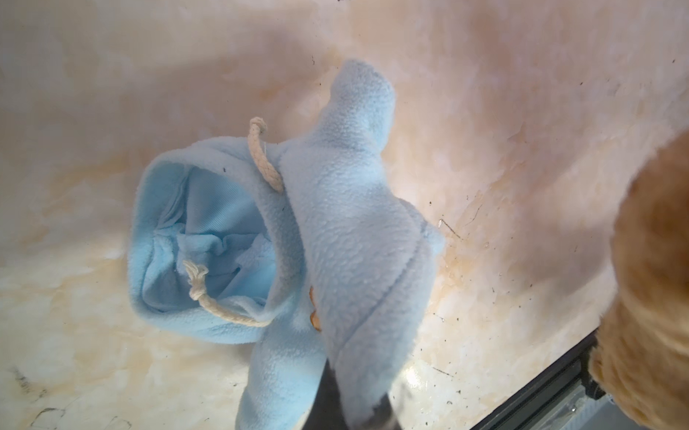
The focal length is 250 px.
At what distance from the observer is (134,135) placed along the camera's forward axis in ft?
0.458

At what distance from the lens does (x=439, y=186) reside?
0.215 metres

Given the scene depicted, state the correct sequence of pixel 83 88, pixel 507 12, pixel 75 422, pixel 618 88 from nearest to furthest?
pixel 83 88 → pixel 75 422 → pixel 507 12 → pixel 618 88

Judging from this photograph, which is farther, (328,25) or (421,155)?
(421,155)

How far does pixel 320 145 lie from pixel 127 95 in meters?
0.123

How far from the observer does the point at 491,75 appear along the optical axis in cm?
21.4

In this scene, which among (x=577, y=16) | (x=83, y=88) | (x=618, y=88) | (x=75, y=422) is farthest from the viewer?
(x=618, y=88)

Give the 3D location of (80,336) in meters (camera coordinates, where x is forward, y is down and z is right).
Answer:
(0.148, 0.066, -0.153)

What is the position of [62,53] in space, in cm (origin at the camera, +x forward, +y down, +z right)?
(12.4, -7.7, -14.3)

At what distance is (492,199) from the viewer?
0.782 ft

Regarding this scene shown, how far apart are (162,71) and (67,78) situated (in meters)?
0.042

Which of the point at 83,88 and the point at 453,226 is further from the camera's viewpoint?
the point at 453,226

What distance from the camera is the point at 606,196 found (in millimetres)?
302

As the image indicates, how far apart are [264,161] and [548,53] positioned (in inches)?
11.68

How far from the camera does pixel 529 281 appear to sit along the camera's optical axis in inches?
10.94

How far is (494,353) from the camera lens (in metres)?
0.277

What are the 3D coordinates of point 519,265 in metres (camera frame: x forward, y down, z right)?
(0.268, 0.051, 0.190)

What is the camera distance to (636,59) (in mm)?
280

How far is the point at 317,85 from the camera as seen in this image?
16.7 cm

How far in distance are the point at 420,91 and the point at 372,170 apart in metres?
0.140

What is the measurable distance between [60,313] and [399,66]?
259mm

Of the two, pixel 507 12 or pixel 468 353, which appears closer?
pixel 507 12

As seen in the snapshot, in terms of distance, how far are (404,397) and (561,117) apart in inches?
12.27
